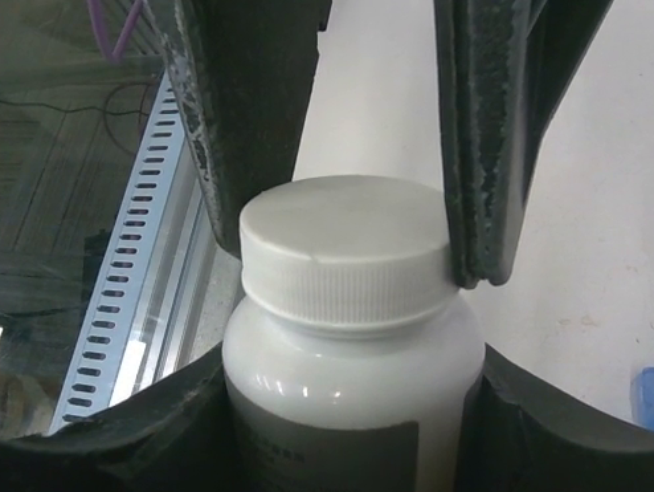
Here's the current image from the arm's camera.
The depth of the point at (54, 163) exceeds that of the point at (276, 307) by 1280 millimetres.
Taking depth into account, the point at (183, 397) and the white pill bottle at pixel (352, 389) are 31 millimetres apart.
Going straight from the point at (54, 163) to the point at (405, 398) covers 1479 millimetres.
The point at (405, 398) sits 81 millimetres from the camera.
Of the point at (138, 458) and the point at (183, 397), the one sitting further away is the point at (183, 397).
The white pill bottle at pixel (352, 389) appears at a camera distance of 79 millimetres.
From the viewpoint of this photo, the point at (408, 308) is 78 millimetres away.
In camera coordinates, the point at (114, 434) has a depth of 74 millimetres.
